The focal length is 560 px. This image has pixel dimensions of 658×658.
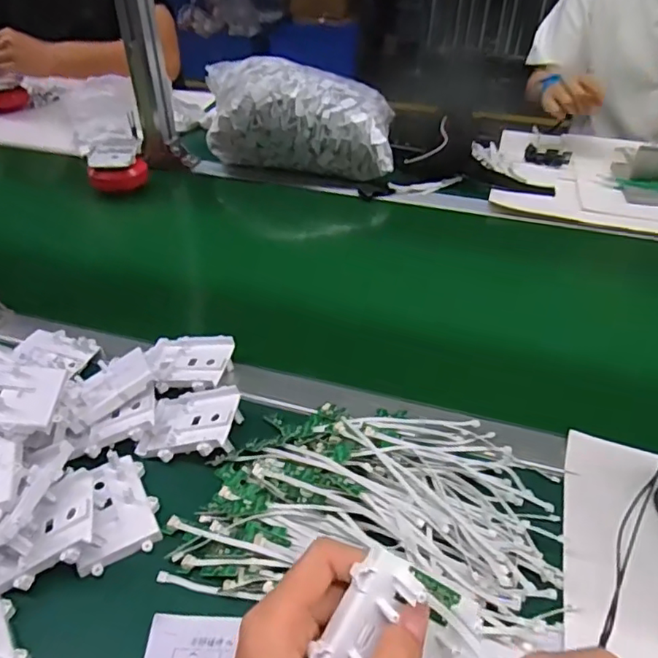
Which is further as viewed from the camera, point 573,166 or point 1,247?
point 1,247

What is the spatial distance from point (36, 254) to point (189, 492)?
3.359ft

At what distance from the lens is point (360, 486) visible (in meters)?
0.424

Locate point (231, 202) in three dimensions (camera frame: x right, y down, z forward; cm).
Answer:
(-16.4, -21.4, 95.4)

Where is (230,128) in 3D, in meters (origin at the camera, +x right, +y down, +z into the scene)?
(-0.149, -0.302, 0.850)

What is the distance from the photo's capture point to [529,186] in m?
0.868

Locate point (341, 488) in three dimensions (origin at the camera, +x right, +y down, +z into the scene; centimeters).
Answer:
(0.9, 11.9, 42.3)

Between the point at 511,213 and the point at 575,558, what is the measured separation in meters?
0.521

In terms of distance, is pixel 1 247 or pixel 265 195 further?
pixel 1 247

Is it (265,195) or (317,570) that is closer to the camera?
(317,570)

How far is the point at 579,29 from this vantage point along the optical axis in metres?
1.072

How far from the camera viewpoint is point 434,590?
0.845 ft

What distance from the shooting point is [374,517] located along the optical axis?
412mm

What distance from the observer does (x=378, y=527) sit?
412 mm

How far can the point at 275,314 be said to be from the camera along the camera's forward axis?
3.476 ft

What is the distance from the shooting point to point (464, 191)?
85.8 centimetres

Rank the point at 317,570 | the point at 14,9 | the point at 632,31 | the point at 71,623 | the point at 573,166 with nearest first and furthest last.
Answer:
the point at 317,570 → the point at 71,623 → the point at 573,166 → the point at 632,31 → the point at 14,9

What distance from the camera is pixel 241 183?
36.69 inches

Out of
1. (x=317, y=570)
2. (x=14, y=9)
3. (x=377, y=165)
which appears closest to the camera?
(x=317, y=570)

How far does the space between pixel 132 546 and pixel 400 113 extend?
34.05 inches

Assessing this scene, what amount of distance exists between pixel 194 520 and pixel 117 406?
0.123 m

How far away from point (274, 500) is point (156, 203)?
0.696 m

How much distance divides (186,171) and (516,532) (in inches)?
29.58
